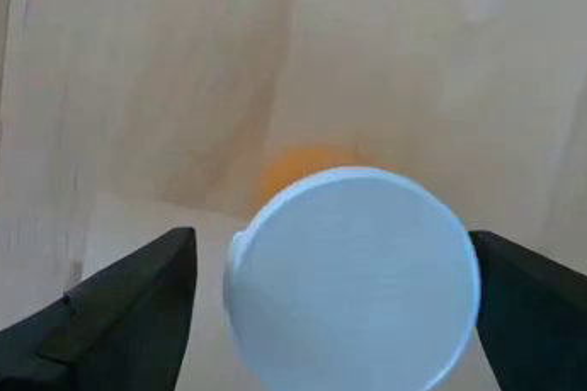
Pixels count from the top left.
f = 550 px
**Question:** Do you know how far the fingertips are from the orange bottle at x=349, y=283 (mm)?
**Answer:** 9 millimetres

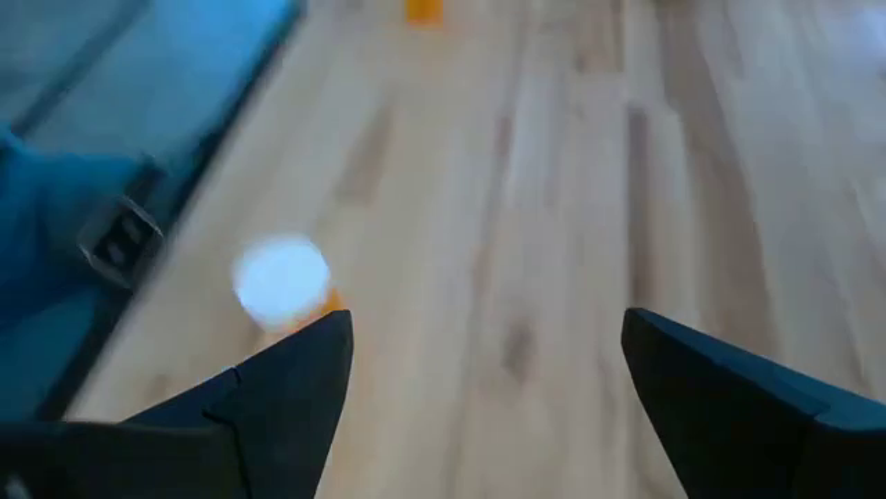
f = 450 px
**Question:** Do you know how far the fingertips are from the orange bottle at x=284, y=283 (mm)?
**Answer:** 148 millimetres

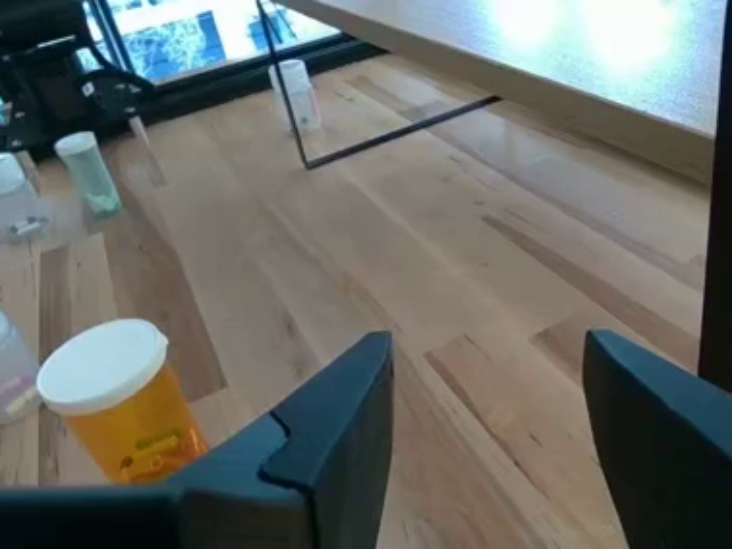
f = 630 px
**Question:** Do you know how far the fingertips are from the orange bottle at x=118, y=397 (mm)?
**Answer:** 171 millimetres

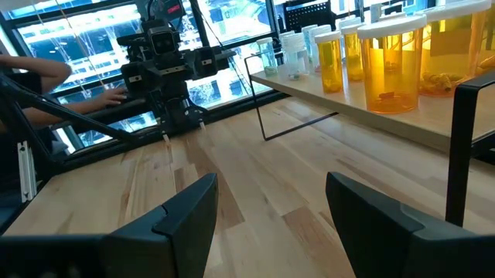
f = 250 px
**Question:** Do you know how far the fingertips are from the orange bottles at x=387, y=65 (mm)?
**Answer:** 137 millimetres

